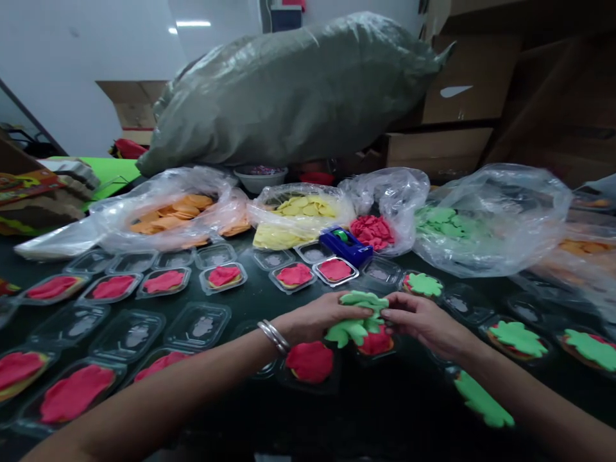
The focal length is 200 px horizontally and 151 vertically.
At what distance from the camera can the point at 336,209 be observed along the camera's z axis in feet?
2.00

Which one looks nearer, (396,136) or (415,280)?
(415,280)

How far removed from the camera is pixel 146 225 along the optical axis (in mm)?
673

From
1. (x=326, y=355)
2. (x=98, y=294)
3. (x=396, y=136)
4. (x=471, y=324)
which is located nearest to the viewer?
(x=326, y=355)

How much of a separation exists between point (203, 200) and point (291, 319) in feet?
2.30

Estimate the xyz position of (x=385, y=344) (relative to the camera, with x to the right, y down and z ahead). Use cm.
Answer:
(12.3, 23.7, 31.3)

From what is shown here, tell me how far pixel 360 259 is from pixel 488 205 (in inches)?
13.91

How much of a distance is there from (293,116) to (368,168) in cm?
89.8

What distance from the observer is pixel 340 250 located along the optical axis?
1.678ft

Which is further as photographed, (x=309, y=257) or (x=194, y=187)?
(x=194, y=187)

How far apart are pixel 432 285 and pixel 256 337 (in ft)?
1.19

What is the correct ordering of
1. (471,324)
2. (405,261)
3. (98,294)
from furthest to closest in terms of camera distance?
(405,261) → (98,294) → (471,324)

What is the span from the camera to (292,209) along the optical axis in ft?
2.32

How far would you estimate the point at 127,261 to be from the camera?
53.2 centimetres

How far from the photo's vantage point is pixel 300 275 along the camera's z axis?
0.45 metres

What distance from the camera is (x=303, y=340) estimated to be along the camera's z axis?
265 millimetres

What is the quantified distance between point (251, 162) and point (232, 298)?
0.77 meters

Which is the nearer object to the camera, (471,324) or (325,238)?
(471,324)

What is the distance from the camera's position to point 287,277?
1.485 ft

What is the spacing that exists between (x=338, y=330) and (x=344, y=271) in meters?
0.20

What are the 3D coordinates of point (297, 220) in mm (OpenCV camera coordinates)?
(-27, -37, 532)

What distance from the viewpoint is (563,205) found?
1.175 ft

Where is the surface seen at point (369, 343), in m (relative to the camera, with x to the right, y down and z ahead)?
(0.098, 0.236, 0.316)
